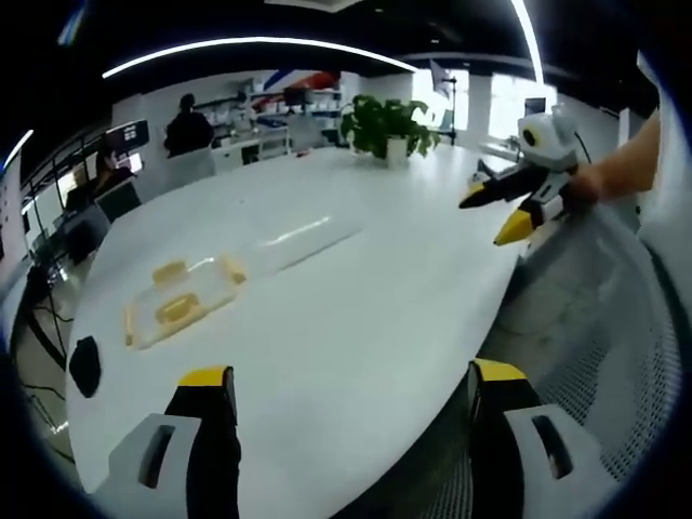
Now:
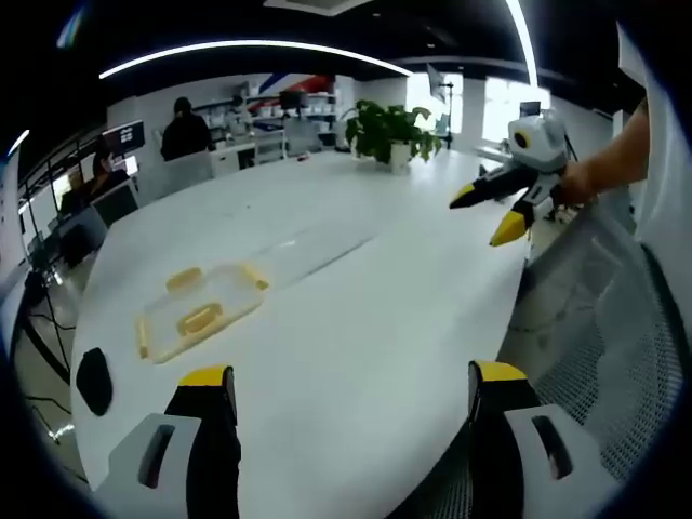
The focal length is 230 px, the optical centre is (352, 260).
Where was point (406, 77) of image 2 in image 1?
[411, 73]
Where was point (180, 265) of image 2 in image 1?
[171, 258]
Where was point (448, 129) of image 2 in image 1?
[452, 125]
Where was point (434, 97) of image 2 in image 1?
[437, 93]
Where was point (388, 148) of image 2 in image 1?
[385, 143]
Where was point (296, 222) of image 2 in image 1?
[285, 216]
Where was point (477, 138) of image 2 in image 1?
[483, 135]
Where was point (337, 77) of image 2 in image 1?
[343, 73]
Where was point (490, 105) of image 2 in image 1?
[496, 101]
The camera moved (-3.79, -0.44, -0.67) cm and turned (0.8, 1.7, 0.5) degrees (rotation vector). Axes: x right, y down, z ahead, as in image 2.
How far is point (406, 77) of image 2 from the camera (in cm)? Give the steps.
In image 1: (411, 73)
Lens distortion: too large to triangulate
Depth by eye ~ 438.9 cm
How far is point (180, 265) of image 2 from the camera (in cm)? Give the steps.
In image 1: (171, 258)
Lens distortion: too large to triangulate
Depth by eye ~ 32.5 cm
